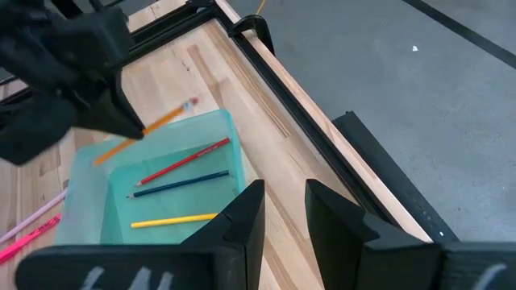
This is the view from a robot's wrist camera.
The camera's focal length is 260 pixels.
In the pointing direction, the distance still to close between the jaws and the red pencil at 224,141 is 31.9 cm.
Your fingertips get to the yellow pencil at 162,222 if you move the hand 16.2 cm to the left, 19.0 cm down and 22.9 cm forward.
Relative to the gripper, the red pencil at 224,141 is on the left.
Horizontally, the dark blue pencil at 222,173 is offset from the gripper to the left.
The image puts the dark blue pencil at 222,173 at a depth of 41.0 cm.
